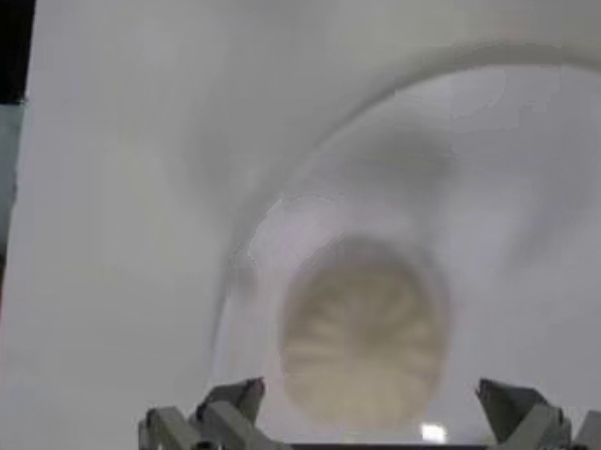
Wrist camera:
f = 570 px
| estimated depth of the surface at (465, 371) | 29cm. |
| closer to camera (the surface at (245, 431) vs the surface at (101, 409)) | The surface at (245, 431). |
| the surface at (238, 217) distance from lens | 31cm. |
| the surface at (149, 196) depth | 31cm. |
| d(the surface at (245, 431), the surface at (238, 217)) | 16cm. |
